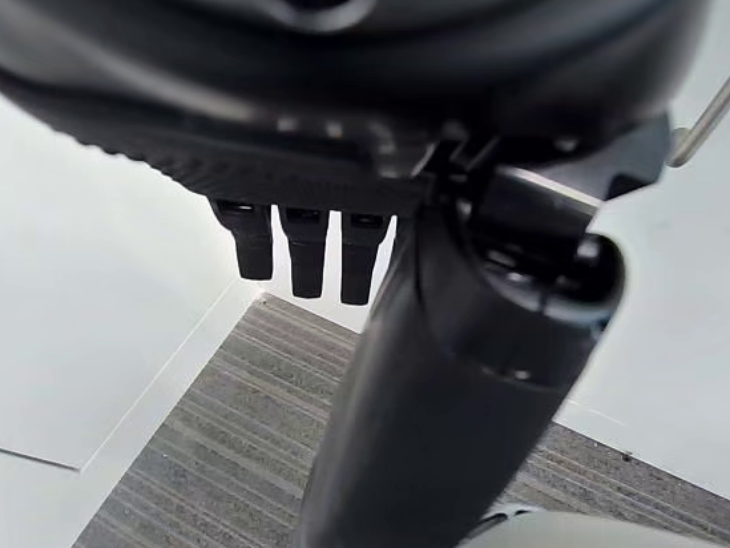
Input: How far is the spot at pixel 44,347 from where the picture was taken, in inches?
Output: 17.0 inches
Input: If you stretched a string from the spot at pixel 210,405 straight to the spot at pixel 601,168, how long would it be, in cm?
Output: 75.0 centimeters
